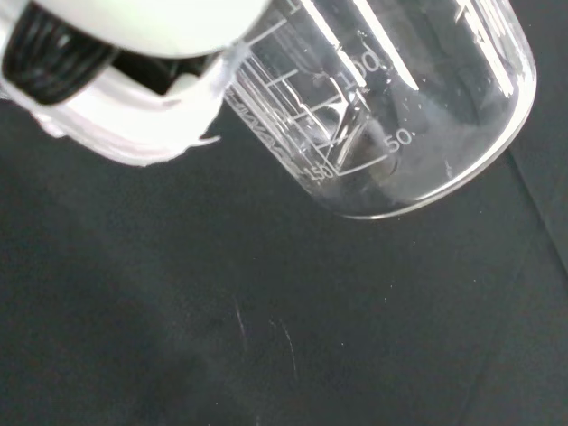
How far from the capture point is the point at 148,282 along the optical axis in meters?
0.26

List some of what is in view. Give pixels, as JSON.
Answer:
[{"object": "clear beaker", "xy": [390, 113]}]

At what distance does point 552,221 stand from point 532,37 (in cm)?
19.2

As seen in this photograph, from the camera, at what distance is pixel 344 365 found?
13.56 inches

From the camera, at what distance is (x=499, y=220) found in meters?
0.50

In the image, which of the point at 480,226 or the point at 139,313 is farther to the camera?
the point at 480,226

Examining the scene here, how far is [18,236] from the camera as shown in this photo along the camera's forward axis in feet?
0.73

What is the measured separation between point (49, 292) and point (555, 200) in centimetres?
52.3

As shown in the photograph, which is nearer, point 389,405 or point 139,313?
point 139,313

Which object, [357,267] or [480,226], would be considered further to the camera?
[480,226]

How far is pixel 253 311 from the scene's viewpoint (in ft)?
0.98

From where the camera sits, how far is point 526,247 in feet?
1.73

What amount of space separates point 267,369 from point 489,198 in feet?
0.93

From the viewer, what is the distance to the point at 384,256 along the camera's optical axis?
38.1 cm

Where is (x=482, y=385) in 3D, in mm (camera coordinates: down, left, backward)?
(141, -162, -453)

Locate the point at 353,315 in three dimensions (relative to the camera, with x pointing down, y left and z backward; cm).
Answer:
(6.6, -4.5, -35.4)

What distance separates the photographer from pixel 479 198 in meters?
0.48

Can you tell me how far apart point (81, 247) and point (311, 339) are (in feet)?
0.49
